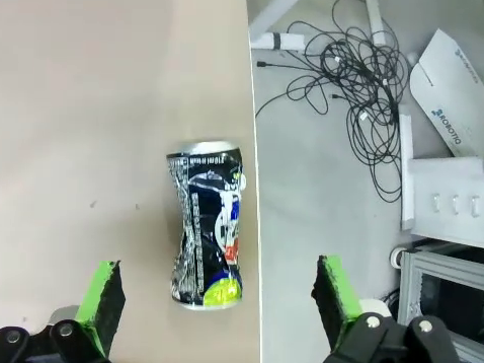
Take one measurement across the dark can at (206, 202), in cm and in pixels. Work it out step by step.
Physical span ≈ 11.1 cm
Edge pixels: (205, 141), (210, 310)
Apparent span = √((210 - 205)² + (310 - 141)²) = 169 px
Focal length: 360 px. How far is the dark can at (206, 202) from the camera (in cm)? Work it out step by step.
Depth = focal length · physical span / apparent span = 360 · 11.1 / 169 = 23.6 cm
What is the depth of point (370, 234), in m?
1.27
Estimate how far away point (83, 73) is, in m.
0.27
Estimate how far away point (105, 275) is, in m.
0.13
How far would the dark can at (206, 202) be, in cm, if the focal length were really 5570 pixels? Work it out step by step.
Depth = focal length · physical span / apparent span = 5570 · 11.1 / 169 = 365.8 cm
